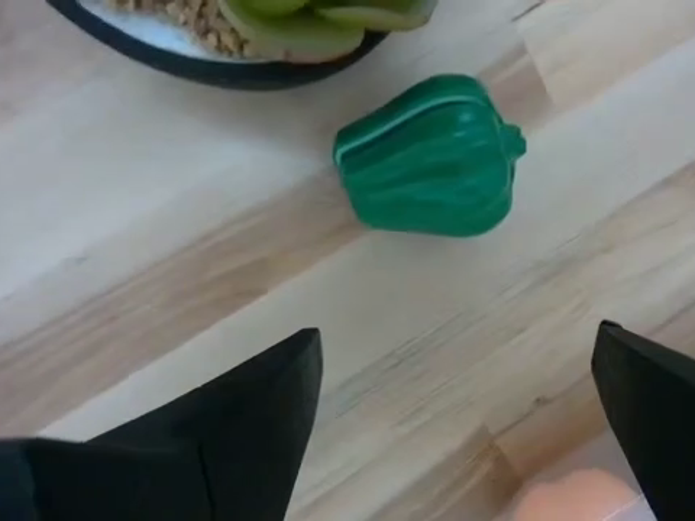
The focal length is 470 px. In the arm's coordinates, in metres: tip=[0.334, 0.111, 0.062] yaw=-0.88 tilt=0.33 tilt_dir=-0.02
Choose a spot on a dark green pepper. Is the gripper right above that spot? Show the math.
Dark green pepper: pixel (429, 157)
Spot straight below the gripper: (398, 299)
Offset right in the picture ≈ 0.003 m
Offset up in the picture ≈ 0.047 m
Picture right, in the arm's axes = (cos(yaw), sin(yaw)) = (cos(-0.88), sin(-0.88)) = (0.637, -0.771)
Picture up, in the arm's axes = (-sin(yaw), cos(yaw)) = (0.771, 0.637)
Move = offset right × picture right + offset up × picture up = 0.003 × (0.637, -0.771) + 0.047 × (0.771, 0.637) = (0.038, 0.028) m
Target = tip + move = (0.334, 0.111) + (0.038, 0.028) = (0.372, 0.139) m
Distance to move = √(0.038² + 0.028²) = 0.047 m
Lined up (within 0.02 m)? 0.047 ≥ 0.02, so no
